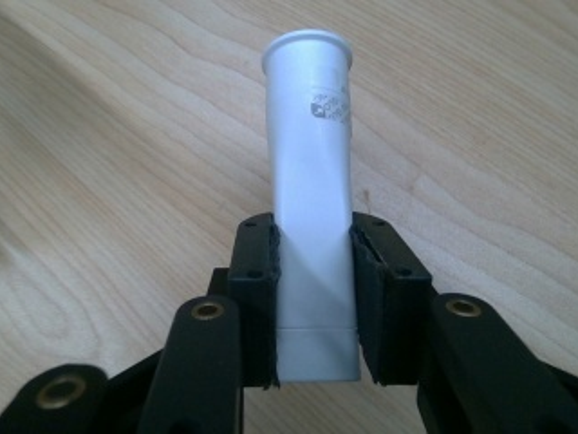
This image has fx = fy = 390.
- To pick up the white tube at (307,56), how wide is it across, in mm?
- Maybe 17 mm.
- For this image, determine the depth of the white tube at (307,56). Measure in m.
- Approximately 0.087 m.
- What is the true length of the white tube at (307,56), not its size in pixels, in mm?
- Approximately 76 mm.
